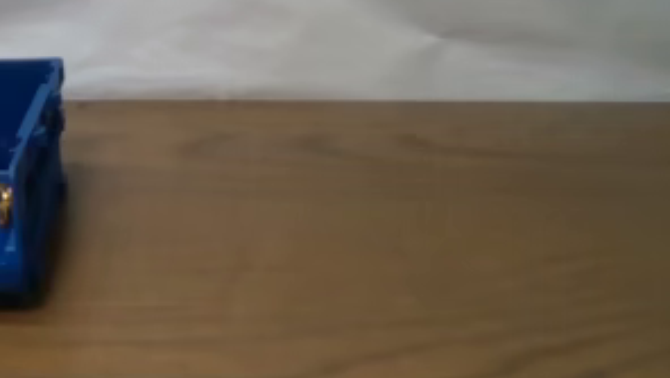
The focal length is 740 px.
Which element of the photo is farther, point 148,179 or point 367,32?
point 367,32

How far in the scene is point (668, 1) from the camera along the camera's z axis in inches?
24.01

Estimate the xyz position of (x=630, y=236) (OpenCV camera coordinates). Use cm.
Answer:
(16.9, 2.8, 46.9)

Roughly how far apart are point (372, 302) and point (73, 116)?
0.942 ft

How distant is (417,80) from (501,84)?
0.222 ft

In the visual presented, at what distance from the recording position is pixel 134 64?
57.1 cm

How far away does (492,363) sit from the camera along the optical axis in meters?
0.360

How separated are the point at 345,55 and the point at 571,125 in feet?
0.578

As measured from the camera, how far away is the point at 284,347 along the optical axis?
35.1 centimetres

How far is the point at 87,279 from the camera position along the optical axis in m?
0.375

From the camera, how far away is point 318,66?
59.5 centimetres

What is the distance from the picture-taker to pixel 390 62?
602mm

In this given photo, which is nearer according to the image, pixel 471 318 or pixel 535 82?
pixel 471 318

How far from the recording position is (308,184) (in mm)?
483

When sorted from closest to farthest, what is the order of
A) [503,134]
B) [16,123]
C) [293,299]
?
1. [293,299]
2. [16,123]
3. [503,134]

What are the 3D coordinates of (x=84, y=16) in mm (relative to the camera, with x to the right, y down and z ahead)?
(-193, -133, 549)

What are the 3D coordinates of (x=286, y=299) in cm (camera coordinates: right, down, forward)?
(-2.6, 5.7, 38.0)

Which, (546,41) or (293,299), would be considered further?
(546,41)

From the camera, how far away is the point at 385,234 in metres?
0.441

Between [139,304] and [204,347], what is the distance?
46mm

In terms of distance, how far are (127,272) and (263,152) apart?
15.9 cm

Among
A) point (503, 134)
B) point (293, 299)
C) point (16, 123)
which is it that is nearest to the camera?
point (293, 299)

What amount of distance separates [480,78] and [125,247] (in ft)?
1.112
